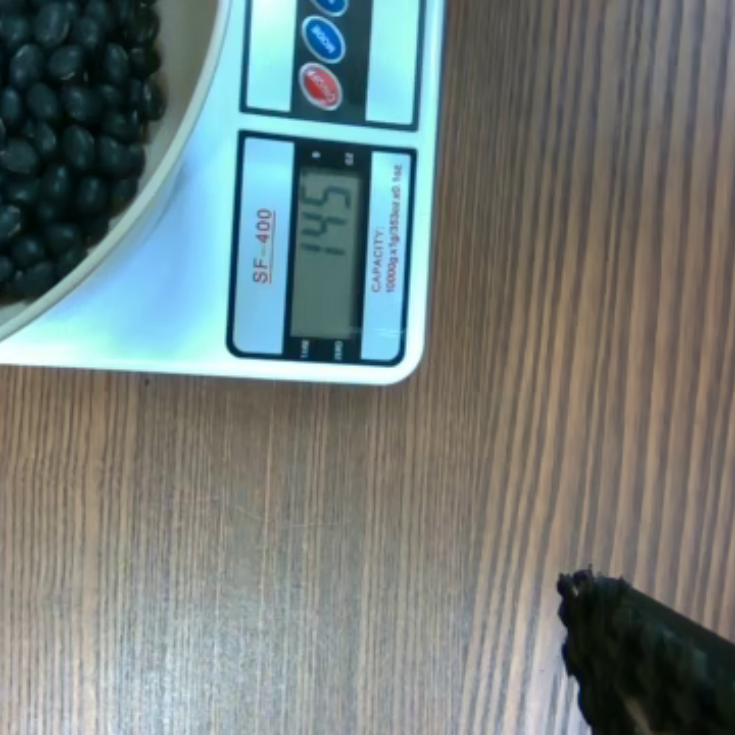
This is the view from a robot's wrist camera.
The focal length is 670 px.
Would you say the display at [323, 307] is left or right of the gripper? Right.
What distance is the scale at [268, 288] from the robot's fingertips (millimeters)? ~119 mm.
Ignoring left-right and up-down, how far ahead of the fingers along the approach axis is the display at [323, 307] (millimeters)? ~119 mm.
